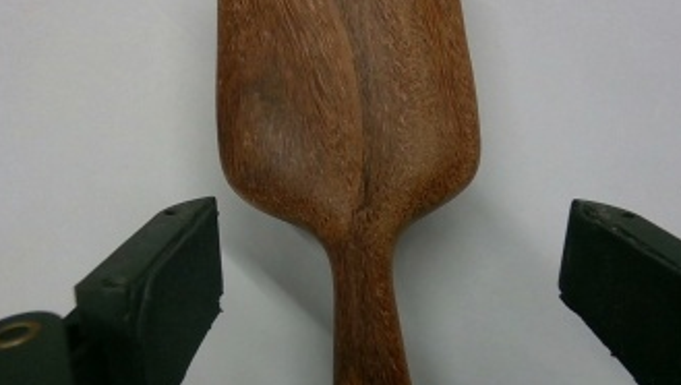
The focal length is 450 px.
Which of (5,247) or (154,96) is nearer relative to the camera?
(5,247)

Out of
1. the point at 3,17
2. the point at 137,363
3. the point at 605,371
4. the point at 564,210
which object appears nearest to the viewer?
the point at 137,363

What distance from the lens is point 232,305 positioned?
150mm

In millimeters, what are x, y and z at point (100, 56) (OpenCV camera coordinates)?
(-99, -56, 187)

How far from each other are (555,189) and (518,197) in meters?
0.015

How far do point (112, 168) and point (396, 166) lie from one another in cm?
10.8

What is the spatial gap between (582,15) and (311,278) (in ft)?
0.558

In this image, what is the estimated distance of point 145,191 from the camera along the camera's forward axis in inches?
6.49

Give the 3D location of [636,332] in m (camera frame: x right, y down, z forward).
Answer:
(0.051, 0.024, 0.075)

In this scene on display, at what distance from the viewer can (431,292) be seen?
0.499 feet

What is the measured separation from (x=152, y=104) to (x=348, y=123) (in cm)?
9.3

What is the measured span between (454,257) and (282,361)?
0.067m

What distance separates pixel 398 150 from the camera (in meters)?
0.128

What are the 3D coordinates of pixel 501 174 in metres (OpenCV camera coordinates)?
(0.062, -0.007, 0.170)

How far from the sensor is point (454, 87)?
137 mm

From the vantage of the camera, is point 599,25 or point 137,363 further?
point 599,25

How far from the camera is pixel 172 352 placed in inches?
2.85

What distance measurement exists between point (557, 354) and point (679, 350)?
0.087 metres

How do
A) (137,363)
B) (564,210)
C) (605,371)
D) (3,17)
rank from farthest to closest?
(3,17), (564,210), (605,371), (137,363)

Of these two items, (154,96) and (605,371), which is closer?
(605,371)

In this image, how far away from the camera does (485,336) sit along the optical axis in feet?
0.482

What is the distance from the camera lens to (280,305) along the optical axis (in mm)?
150

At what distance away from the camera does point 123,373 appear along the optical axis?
0.207 feet
